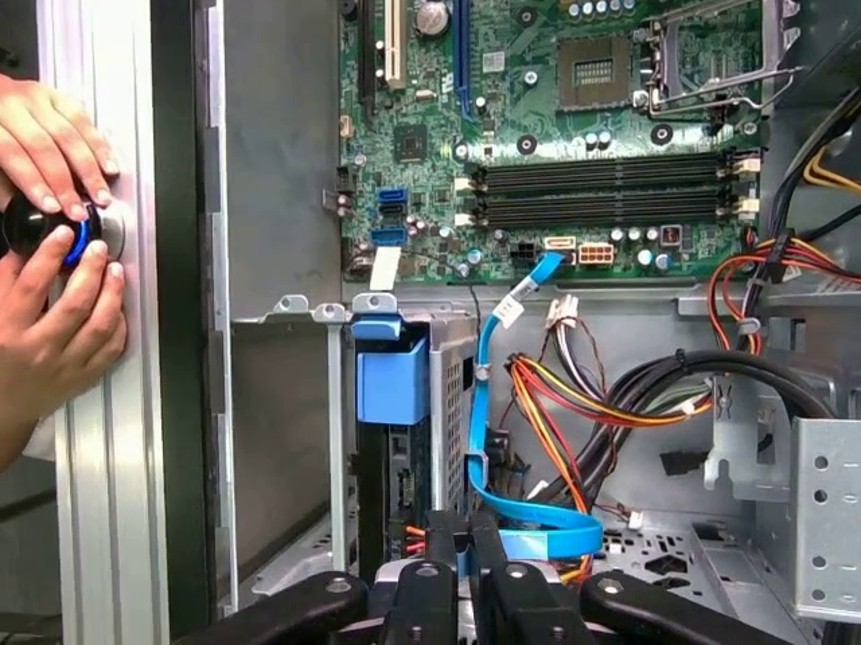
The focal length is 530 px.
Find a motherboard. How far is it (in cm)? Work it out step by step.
Position in the image: (515, 131)
Opposite edges: (341, 142), (762, 142)
Apparent span = 762 − 341 = 421 px
Real span ≈ 24.6 cm
Distance from the camera = focal length × real span ÷ apparent span = 530 × 24.6 ÷ 421 = 31.0 cm
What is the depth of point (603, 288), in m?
0.317
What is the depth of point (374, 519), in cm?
20.4
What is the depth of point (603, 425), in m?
0.271
